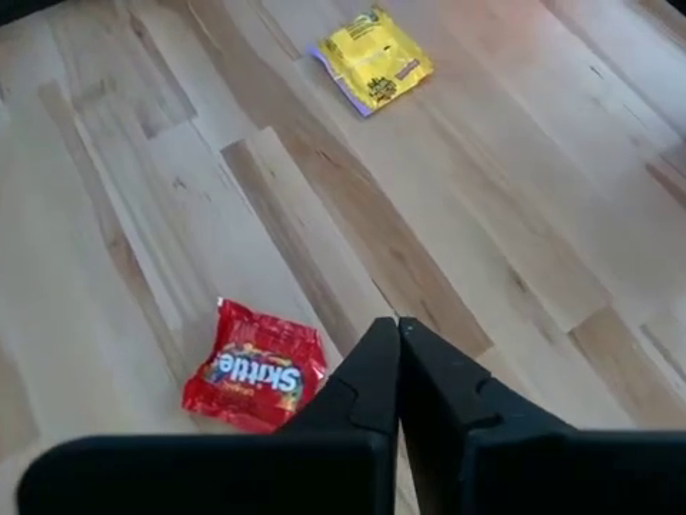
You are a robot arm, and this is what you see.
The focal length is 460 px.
Operator: Camera distance of the yellow packet at (378, 57)? I need it in centimeters. Reply in plain English.
Robot: The picture puts the yellow packet at (378, 57) at a depth of 37.6 cm.
Operator: Would you say the red candy packet at (255, 379) sits under 40 cm away from the camera? Return a boolean.
Robot: true
Operator: is the spot at pixel (126, 95) more distant from the lens than the spot at pixel (117, 425)
Return a boolean.
Robot: true
